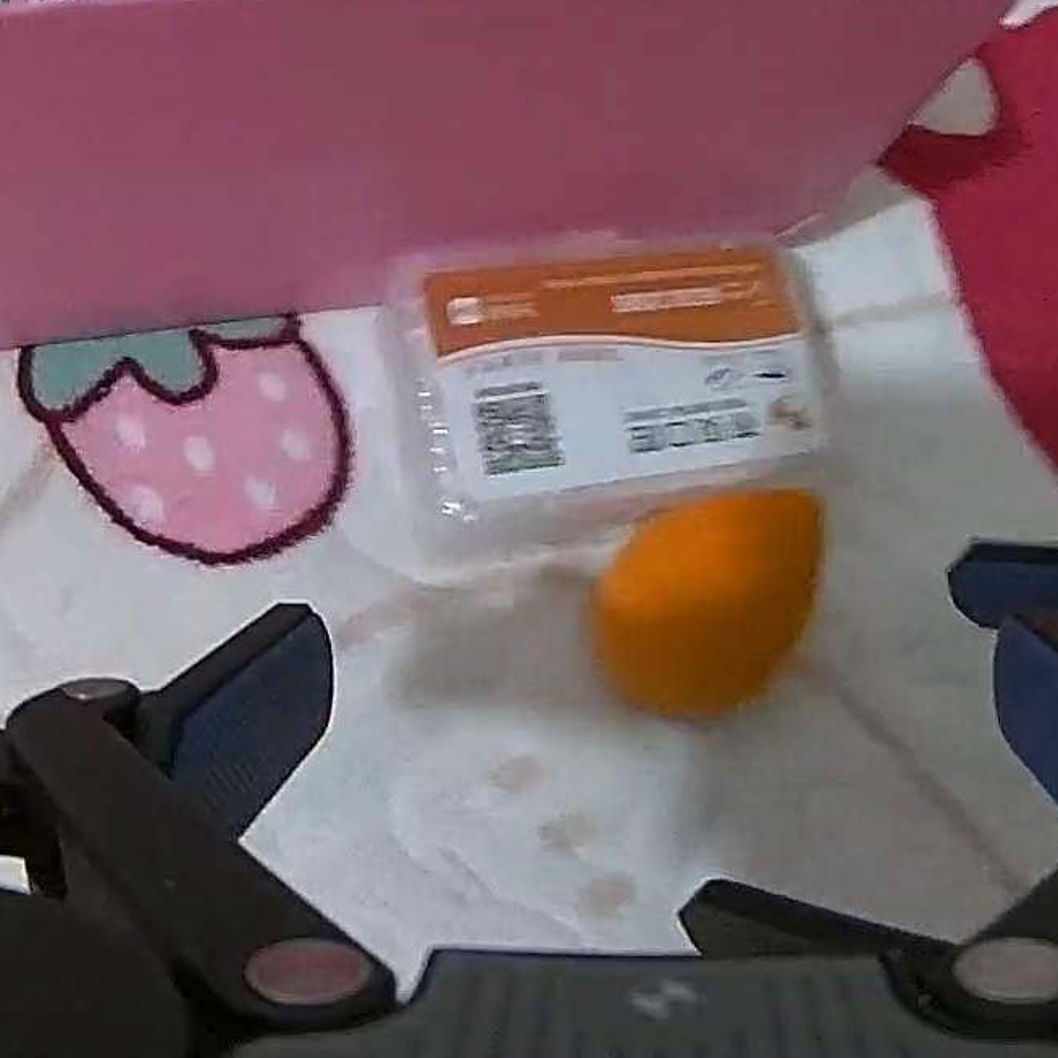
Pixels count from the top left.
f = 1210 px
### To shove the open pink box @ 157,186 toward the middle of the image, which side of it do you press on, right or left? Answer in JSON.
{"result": "left"}

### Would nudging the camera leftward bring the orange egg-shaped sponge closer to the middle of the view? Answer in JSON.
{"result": "no"}

